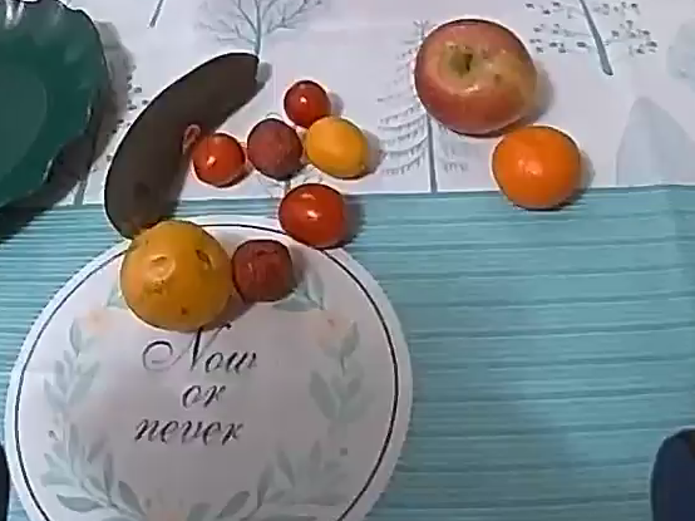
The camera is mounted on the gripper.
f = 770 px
1. To group a napkin with the red apple seen at (477, 79), which side of the photo, right or left, should it be placed on?
Right
2. Of the right or left border of the picture, which does the red apple seen at (477, 79) sit nearer to?
Right
